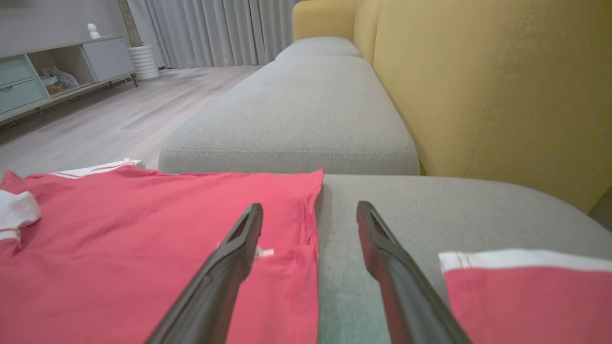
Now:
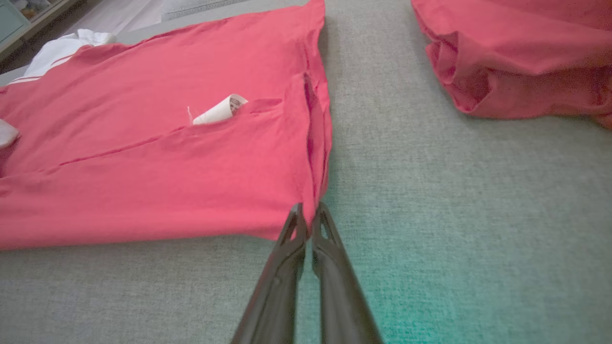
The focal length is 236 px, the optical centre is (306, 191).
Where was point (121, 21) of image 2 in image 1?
[138, 113]
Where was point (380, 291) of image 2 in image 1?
out of view
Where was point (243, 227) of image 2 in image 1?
out of view
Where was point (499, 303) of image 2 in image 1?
out of view
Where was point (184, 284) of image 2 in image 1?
out of view
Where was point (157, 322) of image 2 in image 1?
out of view
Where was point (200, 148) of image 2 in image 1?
out of view
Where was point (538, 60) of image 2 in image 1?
out of view
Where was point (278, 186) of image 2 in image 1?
out of view
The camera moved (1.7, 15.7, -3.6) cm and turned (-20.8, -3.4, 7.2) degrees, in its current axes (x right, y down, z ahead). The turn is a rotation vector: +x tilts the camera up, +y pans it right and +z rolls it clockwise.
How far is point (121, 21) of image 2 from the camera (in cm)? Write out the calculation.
Match in image 1: (138, 113)
Lens distortion: too large to triangulate
Estimated depth ~ 158.0 cm
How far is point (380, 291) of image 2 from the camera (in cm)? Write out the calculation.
Match in image 1: out of view, so can't triangulate
Estimated depth ~ 10.5 cm
